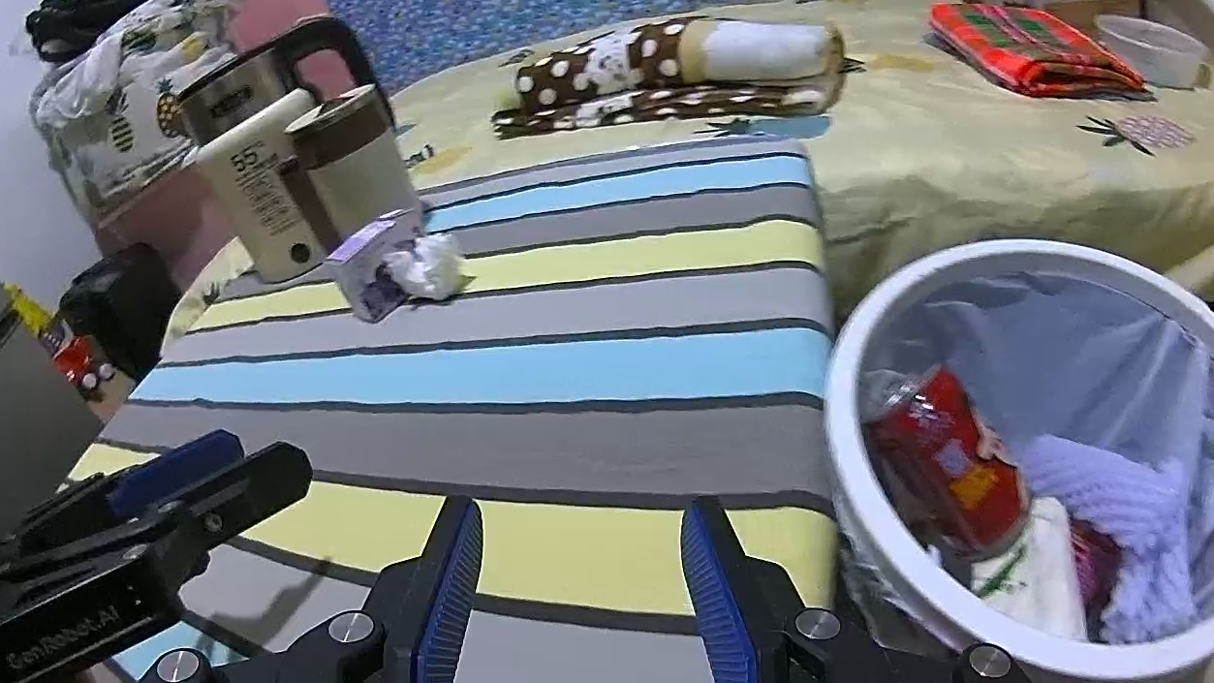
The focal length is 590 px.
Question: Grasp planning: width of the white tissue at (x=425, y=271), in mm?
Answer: 47 mm

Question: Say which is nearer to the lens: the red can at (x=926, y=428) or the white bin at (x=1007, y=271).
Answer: the red can

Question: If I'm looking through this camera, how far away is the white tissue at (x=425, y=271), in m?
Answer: 0.377 m

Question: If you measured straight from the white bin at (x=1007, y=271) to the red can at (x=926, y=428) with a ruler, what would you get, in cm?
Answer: 12.3 cm

